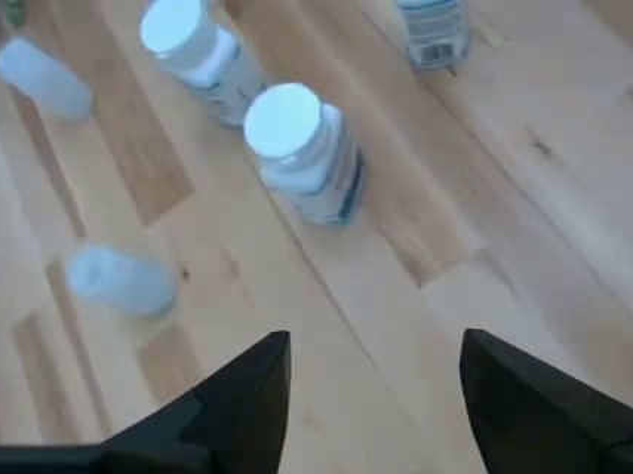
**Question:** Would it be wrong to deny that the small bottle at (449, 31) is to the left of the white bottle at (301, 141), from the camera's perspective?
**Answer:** no

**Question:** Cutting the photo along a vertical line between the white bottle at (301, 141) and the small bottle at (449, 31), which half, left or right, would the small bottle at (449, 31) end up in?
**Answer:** right

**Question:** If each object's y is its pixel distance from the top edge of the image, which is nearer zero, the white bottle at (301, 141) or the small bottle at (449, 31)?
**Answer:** the small bottle

